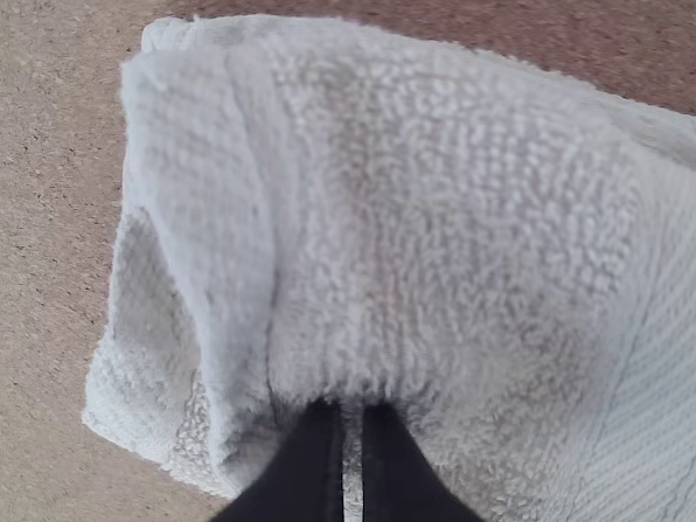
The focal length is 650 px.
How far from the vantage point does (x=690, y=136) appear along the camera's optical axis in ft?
0.38

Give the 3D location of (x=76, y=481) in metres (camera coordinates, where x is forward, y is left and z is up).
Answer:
(0.157, 0.077, -0.062)

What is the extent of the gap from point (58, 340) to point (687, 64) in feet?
0.53

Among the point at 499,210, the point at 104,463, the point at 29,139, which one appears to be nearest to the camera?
the point at 499,210

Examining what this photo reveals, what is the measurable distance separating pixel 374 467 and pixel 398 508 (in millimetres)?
12

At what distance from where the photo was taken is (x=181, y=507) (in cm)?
15.7

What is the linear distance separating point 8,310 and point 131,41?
0.241ft

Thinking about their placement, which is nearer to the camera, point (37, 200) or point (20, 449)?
point (37, 200)

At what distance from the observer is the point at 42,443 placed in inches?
6.02

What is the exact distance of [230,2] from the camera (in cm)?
11.9

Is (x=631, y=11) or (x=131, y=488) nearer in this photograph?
(x=631, y=11)

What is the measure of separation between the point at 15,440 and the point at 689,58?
200mm

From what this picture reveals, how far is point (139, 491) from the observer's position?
156 millimetres

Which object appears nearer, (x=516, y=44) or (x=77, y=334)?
(x=516, y=44)

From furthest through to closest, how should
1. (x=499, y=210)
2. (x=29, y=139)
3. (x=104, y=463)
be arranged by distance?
(x=104, y=463), (x=29, y=139), (x=499, y=210)

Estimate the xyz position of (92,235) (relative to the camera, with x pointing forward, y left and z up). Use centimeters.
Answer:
(13.3, 5.7, 0.6)

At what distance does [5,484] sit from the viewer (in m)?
0.16

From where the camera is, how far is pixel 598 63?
12.0cm

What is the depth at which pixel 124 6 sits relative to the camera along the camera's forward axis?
0.391 feet

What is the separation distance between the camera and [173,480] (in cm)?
15.3

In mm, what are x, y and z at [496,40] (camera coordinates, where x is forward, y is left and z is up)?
(120, -30, 45)
